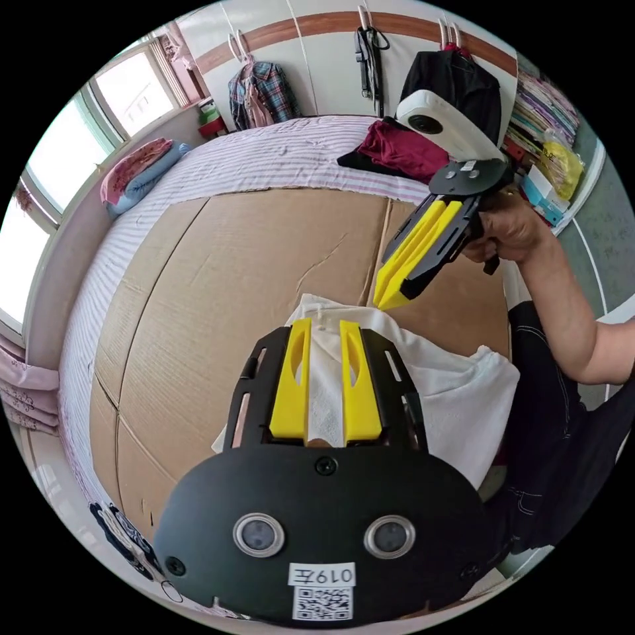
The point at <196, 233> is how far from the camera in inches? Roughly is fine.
Close to 19 inches.
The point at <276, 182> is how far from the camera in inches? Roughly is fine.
Close to 21 inches.
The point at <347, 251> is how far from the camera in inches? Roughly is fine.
Close to 15 inches.
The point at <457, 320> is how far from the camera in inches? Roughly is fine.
Close to 12 inches.
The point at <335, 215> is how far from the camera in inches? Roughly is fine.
Close to 16 inches.
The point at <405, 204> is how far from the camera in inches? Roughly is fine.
Close to 16 inches.
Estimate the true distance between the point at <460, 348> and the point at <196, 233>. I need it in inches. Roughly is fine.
They're about 31 inches apart.
